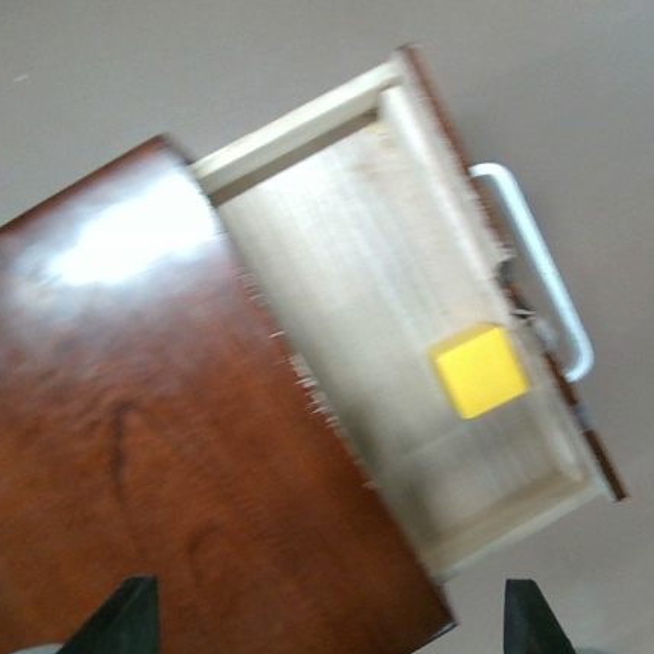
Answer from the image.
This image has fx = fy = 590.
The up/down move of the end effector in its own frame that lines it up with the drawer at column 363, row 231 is 5 in up.
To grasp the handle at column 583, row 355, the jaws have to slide right.
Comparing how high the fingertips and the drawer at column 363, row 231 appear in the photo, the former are lower.
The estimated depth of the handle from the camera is 17 in.
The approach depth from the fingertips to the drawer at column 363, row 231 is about 11 in.
